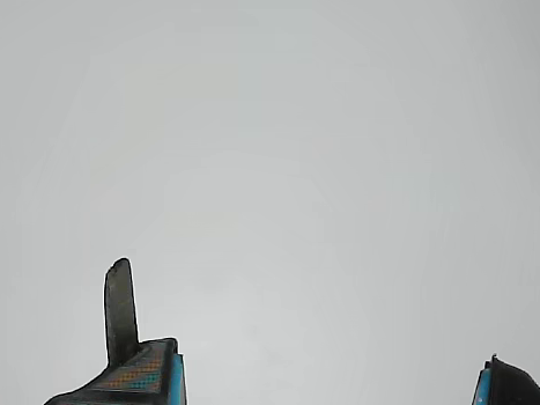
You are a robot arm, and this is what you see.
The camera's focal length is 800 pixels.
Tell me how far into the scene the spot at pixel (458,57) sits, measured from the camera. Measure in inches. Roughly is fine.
14 in.
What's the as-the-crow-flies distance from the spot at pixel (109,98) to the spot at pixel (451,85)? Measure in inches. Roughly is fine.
6 in.
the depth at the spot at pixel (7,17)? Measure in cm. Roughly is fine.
34 cm.
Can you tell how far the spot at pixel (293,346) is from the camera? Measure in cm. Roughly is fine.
28 cm.
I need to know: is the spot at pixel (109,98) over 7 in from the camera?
Yes.
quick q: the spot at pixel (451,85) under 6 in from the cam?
No.
